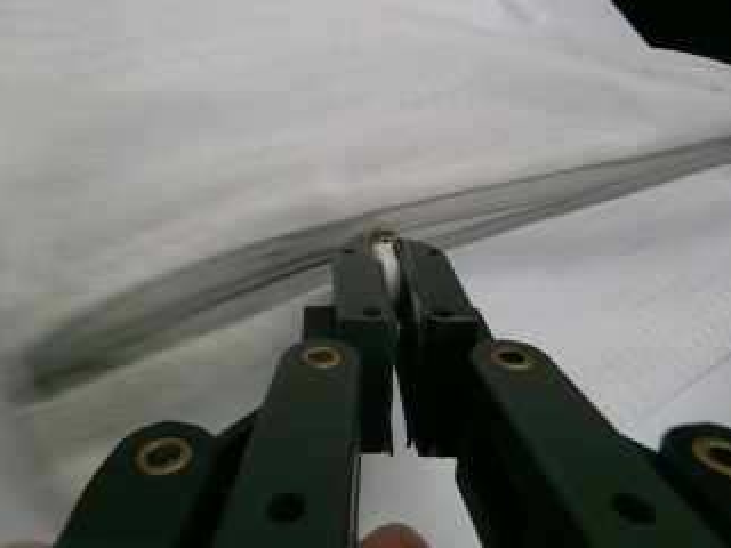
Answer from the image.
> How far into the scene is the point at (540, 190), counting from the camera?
18.3 centimetres
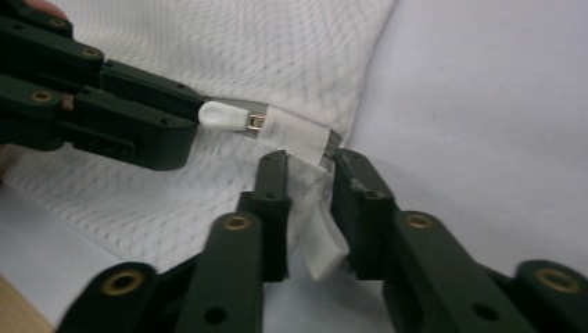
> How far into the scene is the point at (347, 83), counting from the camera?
13.2 centimetres
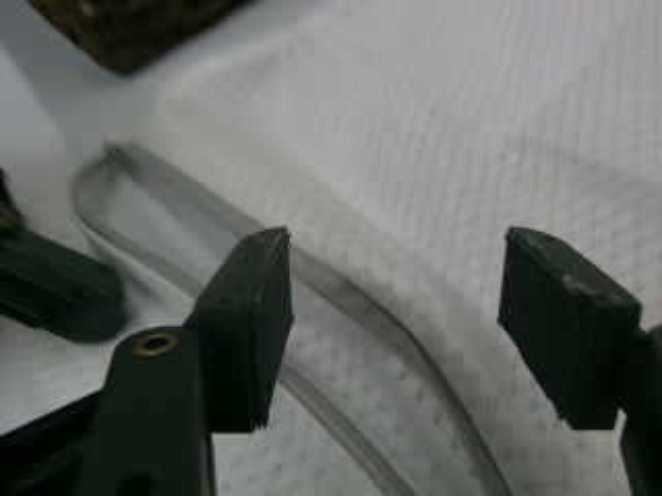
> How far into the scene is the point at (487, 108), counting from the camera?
16.7 centimetres
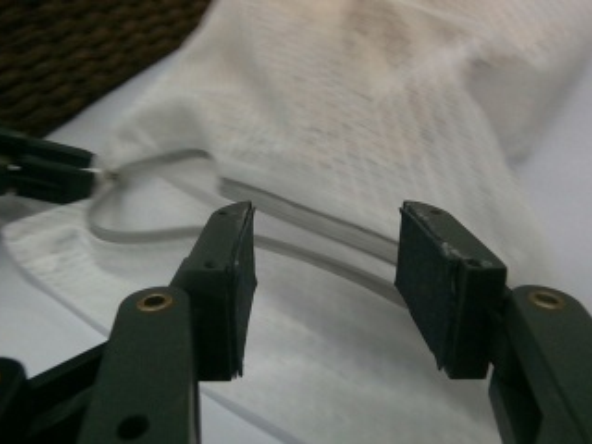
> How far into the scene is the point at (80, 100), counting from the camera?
34.2 centimetres
